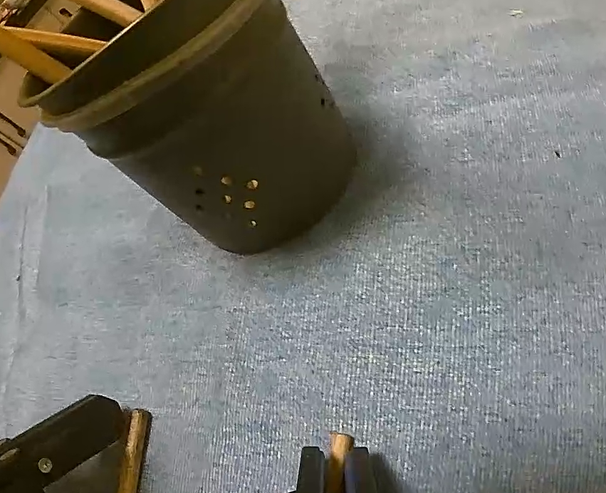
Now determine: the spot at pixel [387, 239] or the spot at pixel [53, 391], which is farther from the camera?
The spot at pixel [53, 391]
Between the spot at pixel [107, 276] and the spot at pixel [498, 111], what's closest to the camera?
The spot at pixel [498, 111]
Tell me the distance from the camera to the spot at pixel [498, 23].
~176 mm
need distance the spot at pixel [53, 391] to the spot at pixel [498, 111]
~237 mm
